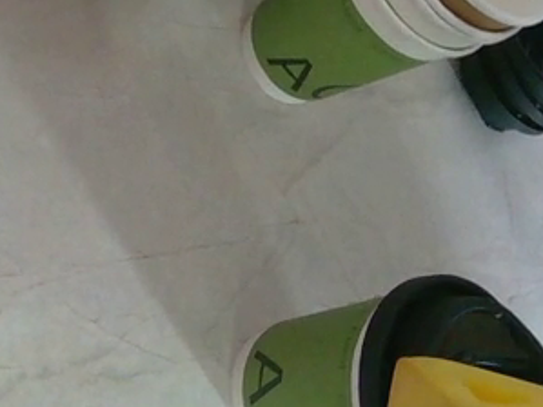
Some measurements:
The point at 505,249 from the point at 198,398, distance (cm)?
25.4 centimeters
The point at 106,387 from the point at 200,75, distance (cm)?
16.7 centimeters
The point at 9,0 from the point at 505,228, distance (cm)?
35.3 centimeters
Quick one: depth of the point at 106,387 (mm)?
314 millimeters
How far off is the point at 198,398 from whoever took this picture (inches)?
13.4 inches
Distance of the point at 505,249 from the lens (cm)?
50.3 centimeters
